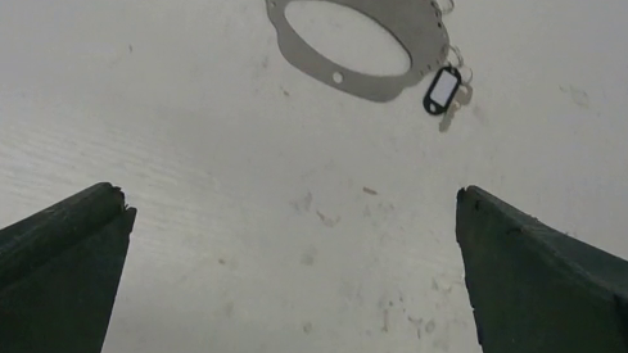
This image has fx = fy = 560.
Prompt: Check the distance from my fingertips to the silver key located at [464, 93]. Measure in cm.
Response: That's about 36.3 cm.

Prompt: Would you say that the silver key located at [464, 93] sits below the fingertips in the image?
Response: No.

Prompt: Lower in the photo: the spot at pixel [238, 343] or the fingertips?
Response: The spot at pixel [238, 343] is lower in the photo.

